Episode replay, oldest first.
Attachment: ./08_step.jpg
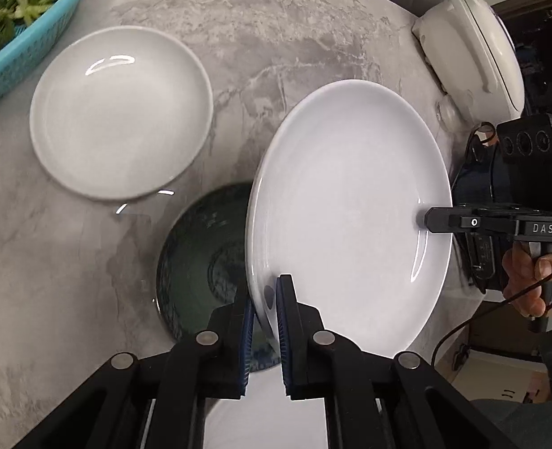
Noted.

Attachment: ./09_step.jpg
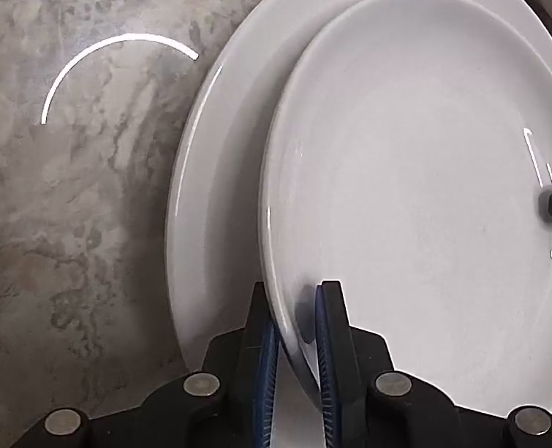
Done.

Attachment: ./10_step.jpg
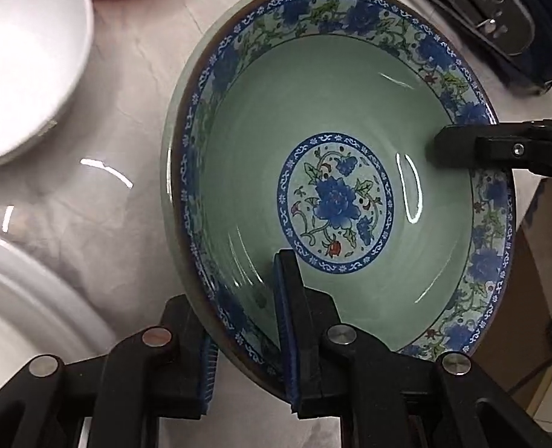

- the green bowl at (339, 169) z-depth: 15.2 cm
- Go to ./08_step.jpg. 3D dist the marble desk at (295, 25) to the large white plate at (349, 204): 29.6 cm
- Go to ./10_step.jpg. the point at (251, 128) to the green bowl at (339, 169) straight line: 4.4 cm
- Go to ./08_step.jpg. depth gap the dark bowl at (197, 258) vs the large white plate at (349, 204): 5.6 cm
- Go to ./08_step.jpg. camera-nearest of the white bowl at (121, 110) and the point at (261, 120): the white bowl at (121, 110)
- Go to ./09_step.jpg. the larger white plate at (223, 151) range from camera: 11.7 cm
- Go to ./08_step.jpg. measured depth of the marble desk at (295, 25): 30.3 cm
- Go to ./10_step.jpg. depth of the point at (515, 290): 150.6 cm
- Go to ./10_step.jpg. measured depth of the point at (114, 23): 17.5 cm
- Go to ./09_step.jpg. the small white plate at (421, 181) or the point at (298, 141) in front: the point at (298, 141)
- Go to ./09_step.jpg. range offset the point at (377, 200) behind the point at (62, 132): 2.6 cm
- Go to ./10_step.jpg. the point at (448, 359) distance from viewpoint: 7.2 cm
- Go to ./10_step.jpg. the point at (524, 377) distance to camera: 155.8 cm
